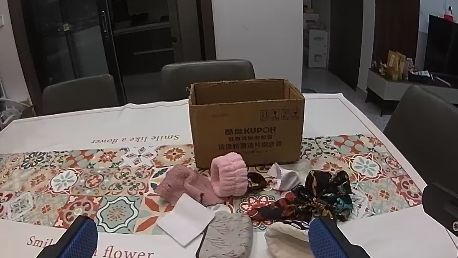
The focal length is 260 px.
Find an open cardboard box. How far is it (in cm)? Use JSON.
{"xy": [246, 124], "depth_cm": 50.7}
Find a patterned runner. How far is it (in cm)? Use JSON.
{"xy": [60, 191], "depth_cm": 54.4}
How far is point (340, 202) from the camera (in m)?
0.403
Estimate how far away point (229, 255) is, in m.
0.357
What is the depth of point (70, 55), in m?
1.749
